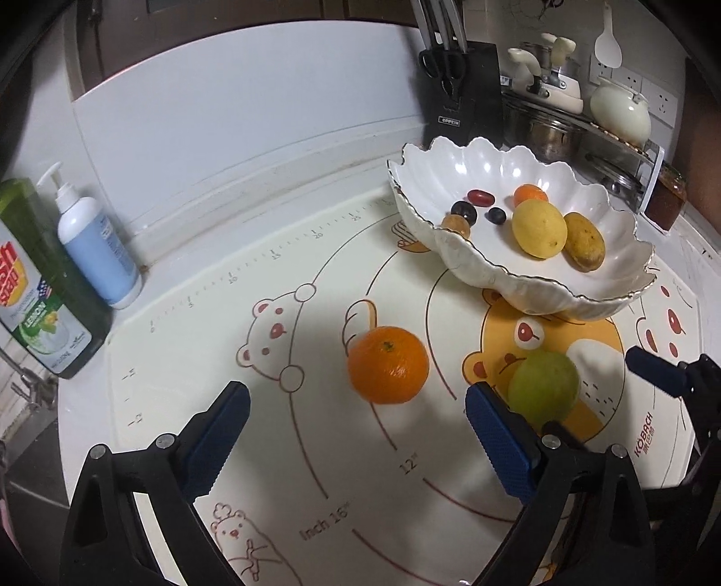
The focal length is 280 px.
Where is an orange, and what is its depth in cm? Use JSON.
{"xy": [389, 361], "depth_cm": 14.4}
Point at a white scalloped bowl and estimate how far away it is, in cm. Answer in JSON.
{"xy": [431, 180], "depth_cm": 28.2}
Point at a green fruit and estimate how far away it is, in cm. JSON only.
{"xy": [544, 385], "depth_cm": 12.1}
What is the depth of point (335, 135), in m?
0.361
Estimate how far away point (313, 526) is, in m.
0.117
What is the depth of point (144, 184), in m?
0.234
